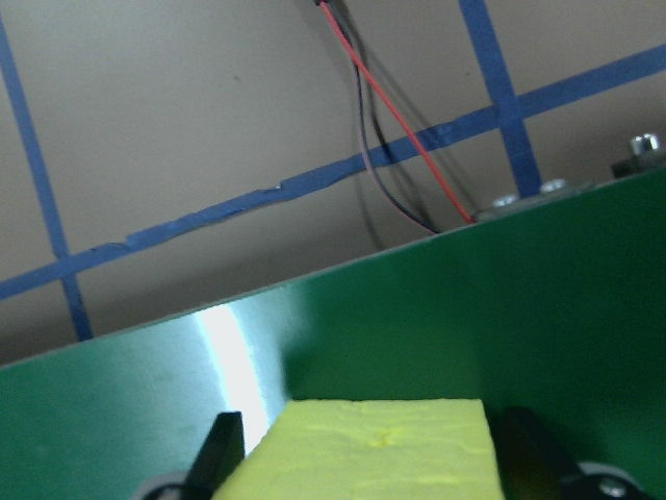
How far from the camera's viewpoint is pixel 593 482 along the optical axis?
0.350 ft

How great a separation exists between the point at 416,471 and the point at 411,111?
148mm

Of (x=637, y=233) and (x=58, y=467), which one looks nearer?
(x=637, y=233)

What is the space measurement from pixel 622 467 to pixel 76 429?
183mm

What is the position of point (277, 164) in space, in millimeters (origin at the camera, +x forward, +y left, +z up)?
(225, 28, 40)

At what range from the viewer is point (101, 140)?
0.247 metres

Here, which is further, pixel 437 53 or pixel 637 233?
pixel 437 53

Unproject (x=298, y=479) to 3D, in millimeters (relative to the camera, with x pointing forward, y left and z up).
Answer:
(113, 9, -54)

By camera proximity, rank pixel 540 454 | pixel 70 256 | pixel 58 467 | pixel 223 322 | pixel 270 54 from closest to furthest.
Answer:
pixel 540 454 → pixel 223 322 → pixel 58 467 → pixel 270 54 → pixel 70 256

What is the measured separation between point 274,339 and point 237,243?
0.088 metres

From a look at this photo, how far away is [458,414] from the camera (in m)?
0.138

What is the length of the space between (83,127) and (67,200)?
0.039 meters

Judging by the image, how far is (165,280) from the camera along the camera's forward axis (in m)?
0.244

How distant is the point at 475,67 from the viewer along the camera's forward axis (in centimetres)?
20.1

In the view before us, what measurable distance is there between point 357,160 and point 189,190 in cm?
8.5

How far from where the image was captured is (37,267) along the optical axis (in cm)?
26.2

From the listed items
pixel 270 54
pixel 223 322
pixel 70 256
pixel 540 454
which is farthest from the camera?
pixel 70 256

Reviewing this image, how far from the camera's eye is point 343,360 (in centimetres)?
15.2

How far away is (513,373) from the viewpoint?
141mm

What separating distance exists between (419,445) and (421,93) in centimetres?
14.5

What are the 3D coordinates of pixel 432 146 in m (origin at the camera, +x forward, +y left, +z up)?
(0.207, -0.041, 0.044)

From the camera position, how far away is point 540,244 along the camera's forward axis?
13.5 cm

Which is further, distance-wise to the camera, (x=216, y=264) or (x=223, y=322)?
(x=216, y=264)
